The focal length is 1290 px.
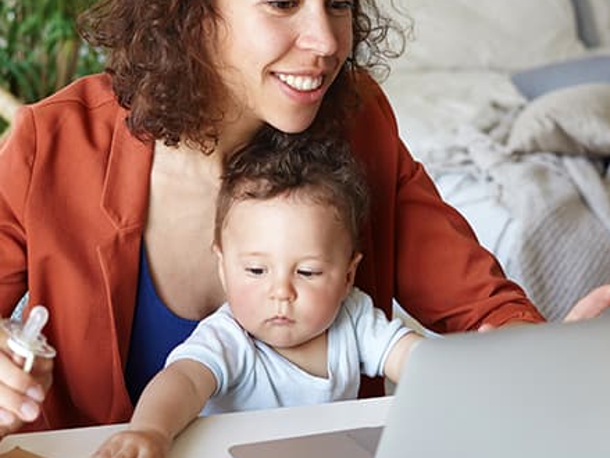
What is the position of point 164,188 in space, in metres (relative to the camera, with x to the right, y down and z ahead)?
(-0.16, -0.05, 1.44)

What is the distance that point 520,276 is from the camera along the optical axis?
2.66 metres

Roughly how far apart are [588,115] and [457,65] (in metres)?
0.91

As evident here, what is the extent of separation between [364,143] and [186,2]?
0.32 m

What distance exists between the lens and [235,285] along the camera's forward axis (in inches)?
52.7

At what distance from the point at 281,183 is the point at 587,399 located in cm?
54

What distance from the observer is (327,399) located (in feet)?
4.43

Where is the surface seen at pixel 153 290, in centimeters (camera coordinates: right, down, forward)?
(-17, 7, 140)

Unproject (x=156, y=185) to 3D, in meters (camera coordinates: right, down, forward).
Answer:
(-0.17, -0.05, 1.44)

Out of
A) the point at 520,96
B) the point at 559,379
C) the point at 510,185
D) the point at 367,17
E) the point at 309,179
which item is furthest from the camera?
the point at 520,96

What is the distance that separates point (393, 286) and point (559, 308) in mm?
1186

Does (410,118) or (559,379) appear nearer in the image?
(559,379)

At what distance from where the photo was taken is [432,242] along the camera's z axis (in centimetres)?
155

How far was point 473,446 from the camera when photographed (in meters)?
0.87

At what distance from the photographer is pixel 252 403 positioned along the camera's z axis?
52.0 inches

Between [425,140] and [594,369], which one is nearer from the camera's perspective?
[594,369]

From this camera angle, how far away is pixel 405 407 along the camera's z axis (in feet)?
2.72

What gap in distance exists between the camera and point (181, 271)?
1.44 meters

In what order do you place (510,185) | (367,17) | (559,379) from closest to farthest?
1. (559,379)
2. (367,17)
3. (510,185)

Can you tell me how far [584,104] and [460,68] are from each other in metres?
0.88

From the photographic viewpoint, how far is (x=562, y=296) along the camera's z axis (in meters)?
2.69

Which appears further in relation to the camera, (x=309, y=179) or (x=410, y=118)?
(x=410, y=118)

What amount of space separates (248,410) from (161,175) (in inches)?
11.5
